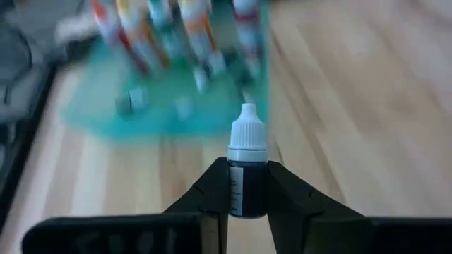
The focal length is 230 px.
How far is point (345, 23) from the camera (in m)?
0.34
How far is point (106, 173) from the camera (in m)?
0.30
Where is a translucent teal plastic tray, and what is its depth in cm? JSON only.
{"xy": [110, 77], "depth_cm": 40.2}
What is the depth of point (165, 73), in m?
0.38
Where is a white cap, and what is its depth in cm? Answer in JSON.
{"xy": [247, 148], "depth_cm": 9.4}
